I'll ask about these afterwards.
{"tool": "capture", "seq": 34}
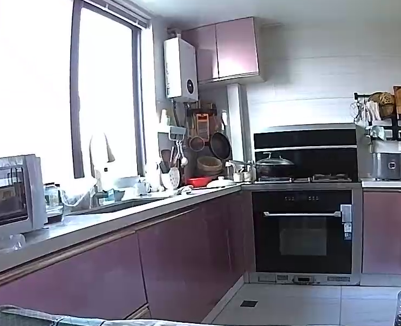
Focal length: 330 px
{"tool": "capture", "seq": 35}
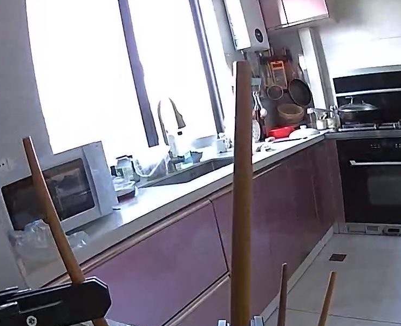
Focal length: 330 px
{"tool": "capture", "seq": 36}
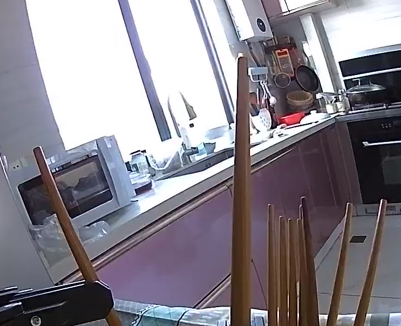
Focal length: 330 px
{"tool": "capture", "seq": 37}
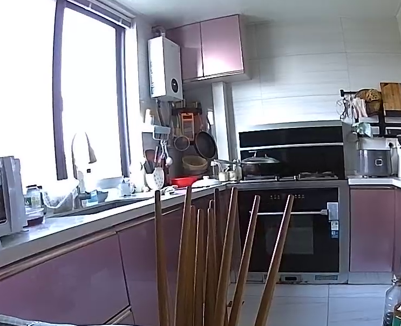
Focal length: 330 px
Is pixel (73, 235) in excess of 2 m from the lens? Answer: No
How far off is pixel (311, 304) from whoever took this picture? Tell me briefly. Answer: It's 1.88 m away.
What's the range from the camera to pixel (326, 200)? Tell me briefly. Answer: Estimated at 2.20 m.
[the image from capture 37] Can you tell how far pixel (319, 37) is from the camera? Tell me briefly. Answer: Depth: 2.72 m.
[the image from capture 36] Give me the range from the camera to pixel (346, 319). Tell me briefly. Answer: Maybe 0.32 m.
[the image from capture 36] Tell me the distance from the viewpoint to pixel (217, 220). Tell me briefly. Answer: The camera is 1.16 m from pixel (217, 220).
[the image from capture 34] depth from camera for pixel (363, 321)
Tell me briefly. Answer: It's roughly 1.59 m from the lens.
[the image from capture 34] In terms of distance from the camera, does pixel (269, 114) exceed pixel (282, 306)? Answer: Yes
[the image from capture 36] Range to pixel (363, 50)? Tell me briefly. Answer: Depth: 2.41 m.
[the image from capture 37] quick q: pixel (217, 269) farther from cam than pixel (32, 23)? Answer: No
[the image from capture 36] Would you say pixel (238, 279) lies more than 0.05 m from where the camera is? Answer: Yes
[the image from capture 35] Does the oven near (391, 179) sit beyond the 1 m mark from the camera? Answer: Yes
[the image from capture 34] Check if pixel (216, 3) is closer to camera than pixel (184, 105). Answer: Yes
